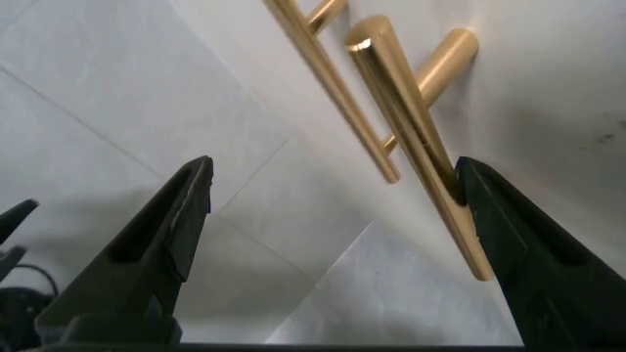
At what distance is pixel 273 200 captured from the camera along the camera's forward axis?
753mm

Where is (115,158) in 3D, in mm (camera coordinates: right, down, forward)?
(-362, -29, 589)

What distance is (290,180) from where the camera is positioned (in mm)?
752

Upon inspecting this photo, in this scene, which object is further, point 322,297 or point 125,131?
point 322,297

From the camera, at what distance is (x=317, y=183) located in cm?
78.6

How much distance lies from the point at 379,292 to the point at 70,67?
2.471ft

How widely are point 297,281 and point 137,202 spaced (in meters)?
0.45

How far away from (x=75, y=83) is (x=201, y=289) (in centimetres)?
49.8

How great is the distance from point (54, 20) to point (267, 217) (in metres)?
0.52

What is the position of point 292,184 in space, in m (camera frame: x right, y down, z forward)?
(-0.045, 0.023, 0.758)

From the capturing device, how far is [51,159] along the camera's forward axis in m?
0.55

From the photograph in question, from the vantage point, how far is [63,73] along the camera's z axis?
0.52 metres

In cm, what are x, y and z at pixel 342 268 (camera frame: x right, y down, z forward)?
(8.2, 24.9, 84.8)

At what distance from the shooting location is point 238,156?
0.68m

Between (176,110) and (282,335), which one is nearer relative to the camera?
(176,110)

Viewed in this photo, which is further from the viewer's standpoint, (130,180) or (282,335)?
(282,335)

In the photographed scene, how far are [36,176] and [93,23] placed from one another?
27.9 centimetres

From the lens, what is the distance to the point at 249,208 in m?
0.74

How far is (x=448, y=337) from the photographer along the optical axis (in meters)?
0.63

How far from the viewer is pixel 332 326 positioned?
0.79 metres

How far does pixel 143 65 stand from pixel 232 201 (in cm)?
31.8
